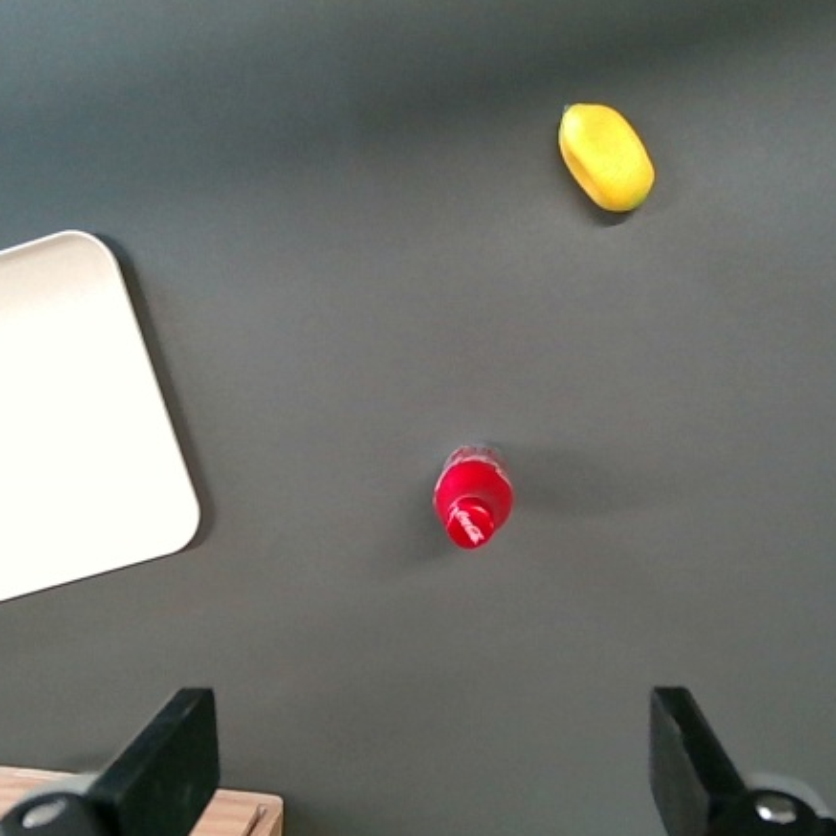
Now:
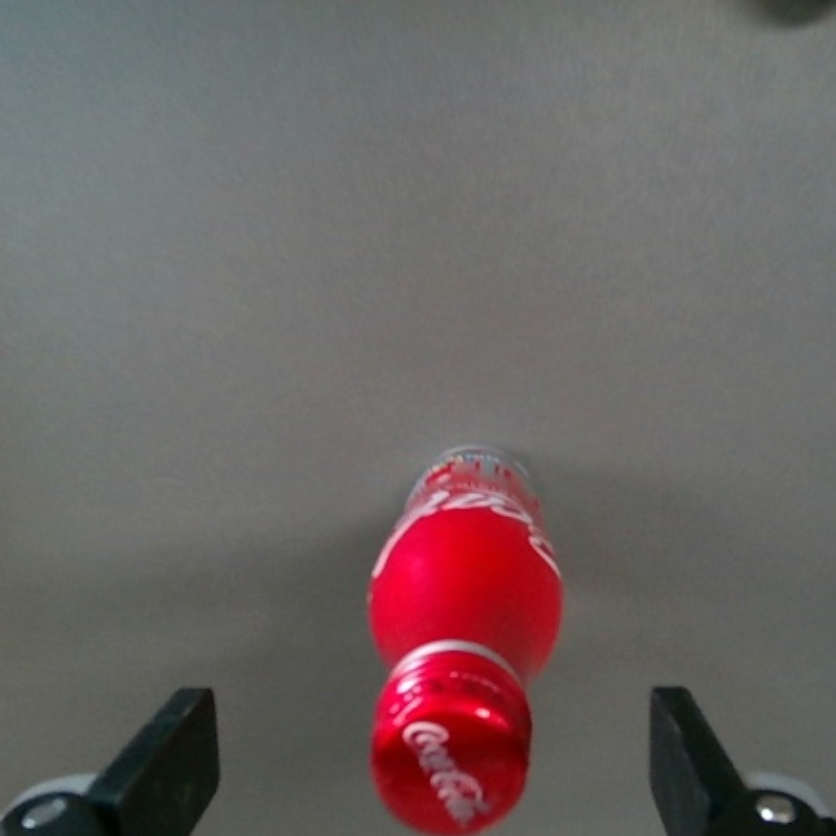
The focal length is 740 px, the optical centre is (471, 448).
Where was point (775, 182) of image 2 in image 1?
[604, 304]
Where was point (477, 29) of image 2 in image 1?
[450, 243]
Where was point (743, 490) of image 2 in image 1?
[605, 458]
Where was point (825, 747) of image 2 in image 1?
[665, 591]
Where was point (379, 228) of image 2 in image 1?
[410, 342]
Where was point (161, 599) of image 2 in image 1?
[311, 539]
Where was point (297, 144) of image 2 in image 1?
[367, 304]
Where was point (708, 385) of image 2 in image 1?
[581, 406]
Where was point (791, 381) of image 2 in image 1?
[623, 401]
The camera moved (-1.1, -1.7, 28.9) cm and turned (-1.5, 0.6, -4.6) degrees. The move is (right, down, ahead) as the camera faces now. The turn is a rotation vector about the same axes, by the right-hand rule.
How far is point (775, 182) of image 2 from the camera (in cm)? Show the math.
In image 1: (604, 304)
Lens distortion: small
With the camera's turn undone = (604, 304) rotated by (1.5, -0.6, 4.6) degrees = (609, 295)
Disparity in x = 609 - 775 = -166 px
Pixels from centre = 609 - 471 = 138 px
Depth = (focal length × move right - pixels from centre × move ahead) / disparity = (740 × (-1.1) - 138 × 28.9) / (-166) = (-814 - 3988.2) / (-166) = -4802.2 / (-166) = 28.9 cm
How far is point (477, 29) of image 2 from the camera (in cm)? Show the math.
In image 1: (450, 243)
Lens distortion: small
With the camera's turn undone = (450, 243) rotated by (1.5, -0.6, 4.6) degrees = (459, 221)
Disparity in y = 221 - 29 = 192 px
Pixels from centre = 221 - 448 = -227 px
Depth = (focal length × move down - pixels from centre × move ahead) / disparity = (740 × (-1.7) - (-227) × 28.9) / 192 = (-1258 - (-6560.3)) / 192 = 5302.3 / 192 = 27.6 cm
